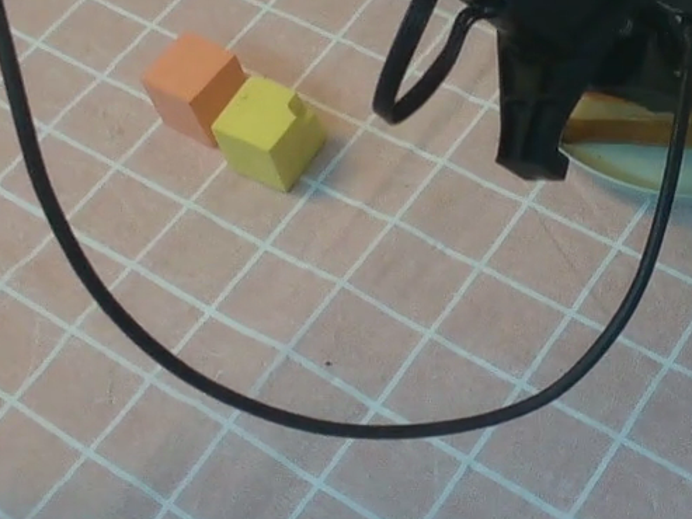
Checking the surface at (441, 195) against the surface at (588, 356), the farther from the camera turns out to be the surface at (441, 195).
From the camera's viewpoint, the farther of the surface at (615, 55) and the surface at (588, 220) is the surface at (588, 220).
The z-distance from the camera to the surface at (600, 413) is 52 centimetres.
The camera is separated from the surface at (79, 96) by 68 centimetres.
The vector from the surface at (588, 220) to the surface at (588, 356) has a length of 8 centimetres.
